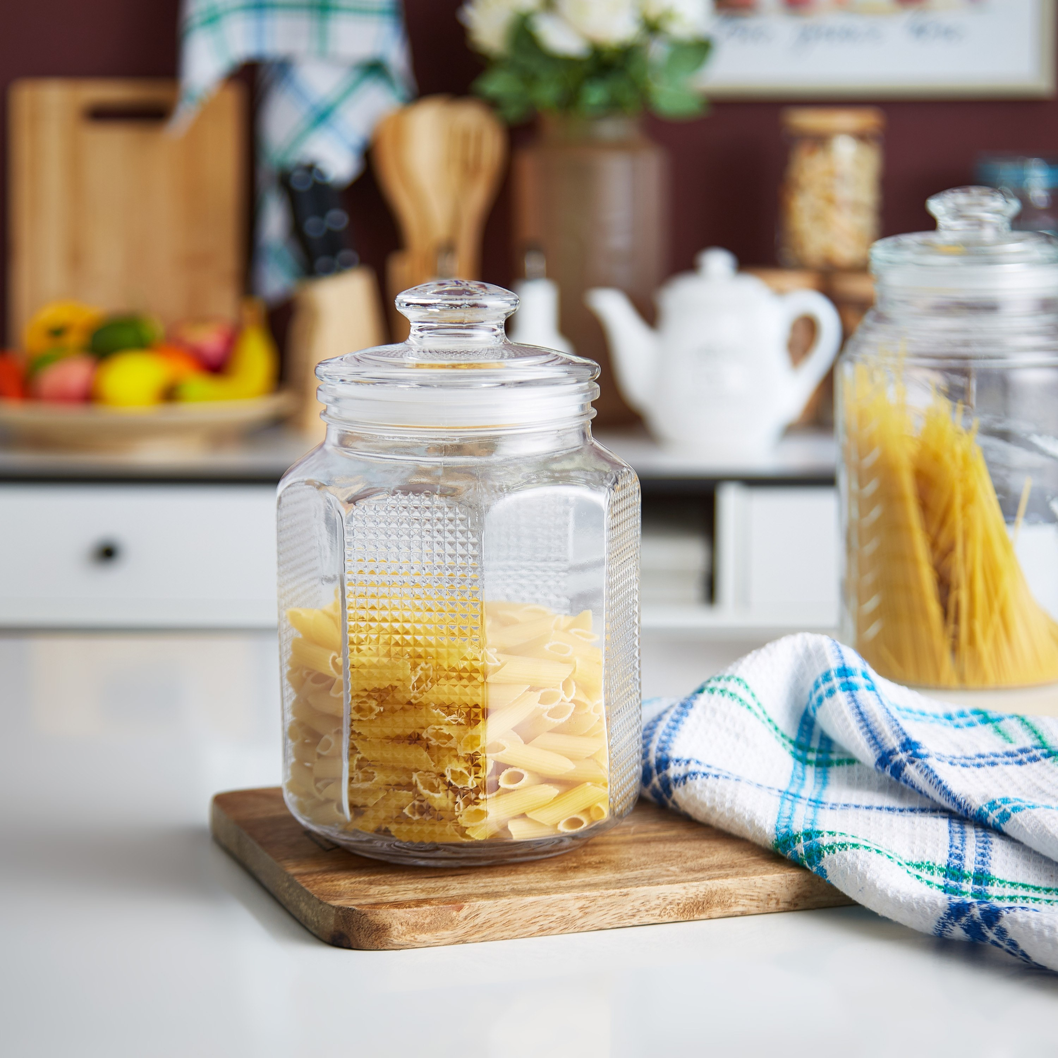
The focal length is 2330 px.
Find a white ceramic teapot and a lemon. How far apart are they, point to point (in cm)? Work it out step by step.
White ceramic teapot: at (718, 358), depth ≈ 179.8 cm
Lemon: at (132, 379), depth ≈ 180.1 cm
Difference in the image plane ≈ 45.4 cm
Depth difference = 180.1 − 179.8 = 0.3 cm
Total distance = √(difference in the image plane² + depth difference²) = √(45.4² + 0.3²) = 45.4 cm
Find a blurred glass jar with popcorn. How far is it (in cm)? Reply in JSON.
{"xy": [832, 187], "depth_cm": 194.7}
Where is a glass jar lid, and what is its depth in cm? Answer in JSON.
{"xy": [456, 368], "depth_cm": 98.0}
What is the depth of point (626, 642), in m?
1.003
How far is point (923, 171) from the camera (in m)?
2.081
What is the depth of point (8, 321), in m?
2.098
